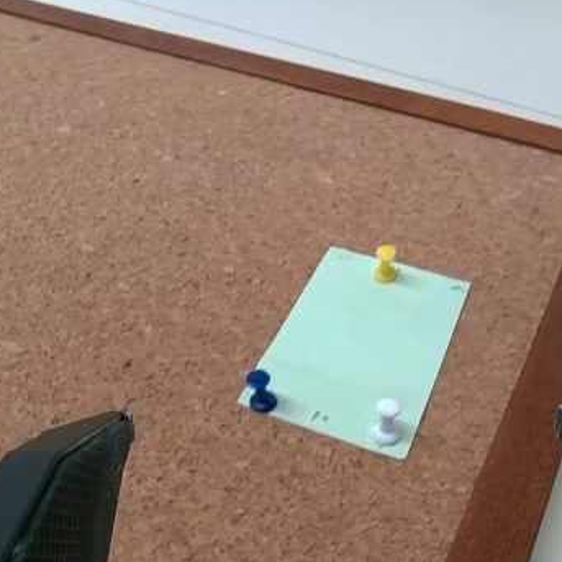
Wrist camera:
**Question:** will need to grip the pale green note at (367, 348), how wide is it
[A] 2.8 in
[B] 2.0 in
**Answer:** [B]

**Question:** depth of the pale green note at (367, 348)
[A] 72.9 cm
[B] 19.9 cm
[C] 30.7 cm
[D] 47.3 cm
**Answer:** [B]

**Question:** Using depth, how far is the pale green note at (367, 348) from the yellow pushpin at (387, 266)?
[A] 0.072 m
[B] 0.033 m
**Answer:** [B]

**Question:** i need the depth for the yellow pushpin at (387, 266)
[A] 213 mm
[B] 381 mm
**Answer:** [A]

